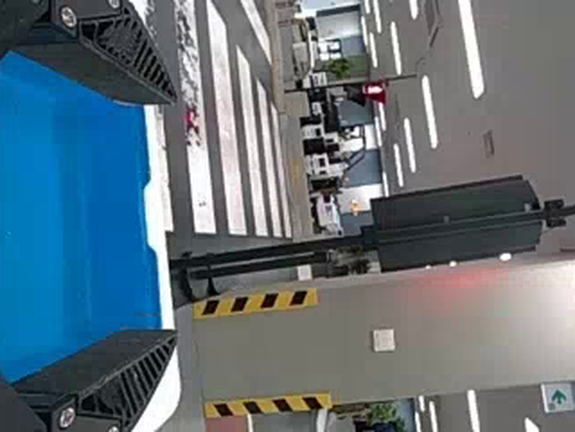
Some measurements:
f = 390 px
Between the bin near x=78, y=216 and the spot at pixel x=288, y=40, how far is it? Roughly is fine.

~789 cm.

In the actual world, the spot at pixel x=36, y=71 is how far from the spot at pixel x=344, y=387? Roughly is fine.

~234 cm.

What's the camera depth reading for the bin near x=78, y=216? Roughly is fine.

~48 cm.

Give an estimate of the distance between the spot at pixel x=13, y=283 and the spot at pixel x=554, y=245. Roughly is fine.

~357 cm.

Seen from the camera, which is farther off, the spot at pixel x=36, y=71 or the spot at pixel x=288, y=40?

The spot at pixel x=288, y=40.

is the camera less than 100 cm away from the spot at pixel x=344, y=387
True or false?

False.

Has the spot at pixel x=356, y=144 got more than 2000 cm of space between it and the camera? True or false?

False.

